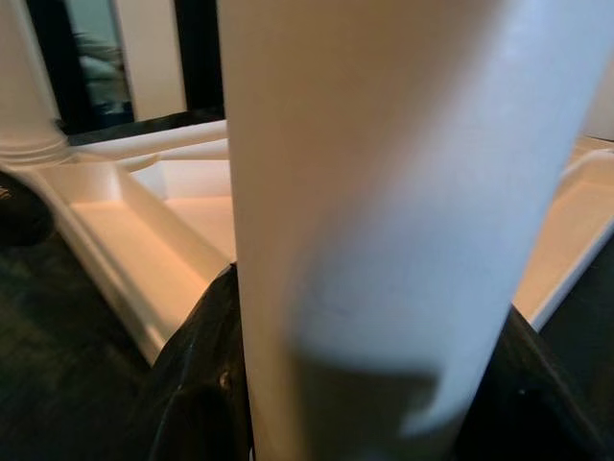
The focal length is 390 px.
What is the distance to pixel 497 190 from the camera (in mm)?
50

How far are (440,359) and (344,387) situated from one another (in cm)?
1.4

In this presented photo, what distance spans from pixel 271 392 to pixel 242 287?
0.67 inches

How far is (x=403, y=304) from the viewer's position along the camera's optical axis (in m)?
0.051

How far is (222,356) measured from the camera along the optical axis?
2.41 inches

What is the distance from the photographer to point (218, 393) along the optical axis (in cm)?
5.8

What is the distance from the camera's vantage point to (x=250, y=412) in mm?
64

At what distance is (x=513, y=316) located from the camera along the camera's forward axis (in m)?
0.064

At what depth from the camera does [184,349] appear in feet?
0.205

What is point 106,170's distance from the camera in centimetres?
28.4

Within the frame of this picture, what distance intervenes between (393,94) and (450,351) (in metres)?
0.036

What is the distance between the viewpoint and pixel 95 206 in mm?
267

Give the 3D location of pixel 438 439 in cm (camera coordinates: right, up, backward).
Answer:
(2.1, -3.3, -6.0)

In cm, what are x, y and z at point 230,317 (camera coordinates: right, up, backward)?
(-1.3, -1.6, -6.7)

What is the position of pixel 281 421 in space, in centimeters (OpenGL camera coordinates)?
(-0.4, -3.0, -6.0)

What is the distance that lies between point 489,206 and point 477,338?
1.9 cm

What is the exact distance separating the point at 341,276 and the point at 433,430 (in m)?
0.030
